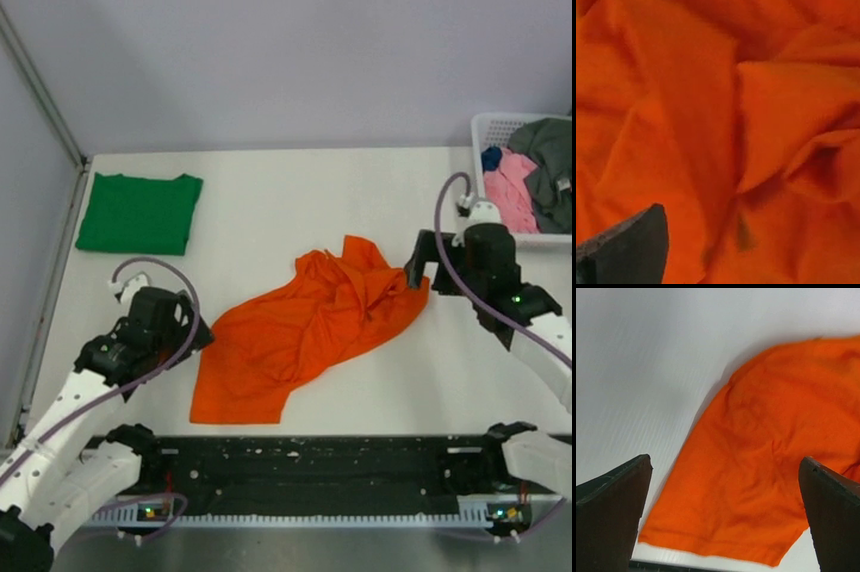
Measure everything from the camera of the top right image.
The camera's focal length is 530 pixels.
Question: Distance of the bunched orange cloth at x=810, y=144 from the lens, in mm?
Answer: The bunched orange cloth at x=810, y=144 has a depth from the camera of 273 mm.

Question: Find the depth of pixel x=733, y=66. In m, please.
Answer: Pixel x=733, y=66 is at a depth of 0.302 m.

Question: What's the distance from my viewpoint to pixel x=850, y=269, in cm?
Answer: Seen from the camera, pixel x=850, y=269 lies at a depth of 27.9 cm.

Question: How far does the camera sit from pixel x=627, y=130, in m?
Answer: The camera is separated from pixel x=627, y=130 by 0.308 m.

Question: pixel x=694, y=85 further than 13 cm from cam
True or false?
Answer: true

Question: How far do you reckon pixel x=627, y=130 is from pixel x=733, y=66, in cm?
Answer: A string stretched from pixel x=627, y=130 to pixel x=733, y=66 would measure 6.7 cm.

